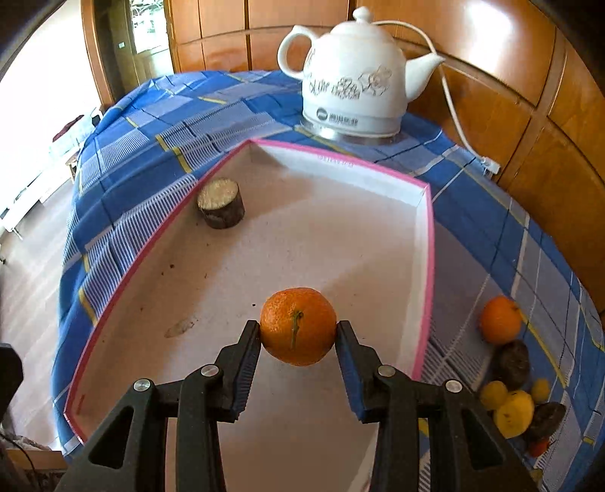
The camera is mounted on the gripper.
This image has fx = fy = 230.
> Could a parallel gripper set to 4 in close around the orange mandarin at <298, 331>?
Yes
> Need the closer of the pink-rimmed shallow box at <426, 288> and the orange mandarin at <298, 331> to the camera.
The orange mandarin is closest.
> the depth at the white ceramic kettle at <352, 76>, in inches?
It's 7.7 in away.
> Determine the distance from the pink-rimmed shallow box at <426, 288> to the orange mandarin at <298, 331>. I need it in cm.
Estimated: 8.7 cm.
